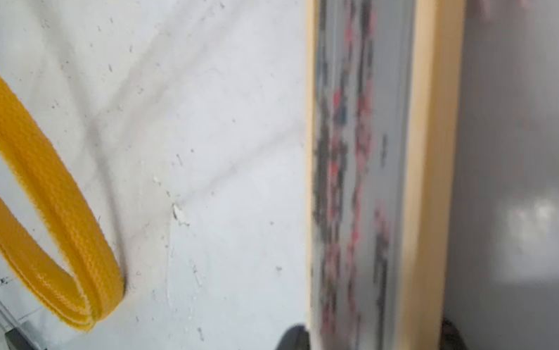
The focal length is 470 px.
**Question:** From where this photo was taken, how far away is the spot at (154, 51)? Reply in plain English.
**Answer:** Depth: 14.5 centimeters.

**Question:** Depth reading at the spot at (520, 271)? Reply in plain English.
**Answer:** It's 7.5 centimeters away.

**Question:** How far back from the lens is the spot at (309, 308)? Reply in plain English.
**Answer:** 10.3 centimeters from the camera.

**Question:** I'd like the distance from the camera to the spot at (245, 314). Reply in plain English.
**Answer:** It's about 15.8 centimeters away.

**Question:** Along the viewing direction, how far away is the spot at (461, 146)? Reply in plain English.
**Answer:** The camera is 7.5 centimeters from the spot at (461, 146).

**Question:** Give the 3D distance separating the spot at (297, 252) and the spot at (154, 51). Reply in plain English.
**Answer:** Looks like 6.9 centimeters.

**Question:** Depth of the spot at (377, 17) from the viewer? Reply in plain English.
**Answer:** 6.5 centimeters or so.

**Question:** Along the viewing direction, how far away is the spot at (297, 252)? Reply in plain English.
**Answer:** Roughly 12.5 centimeters from the viewpoint.

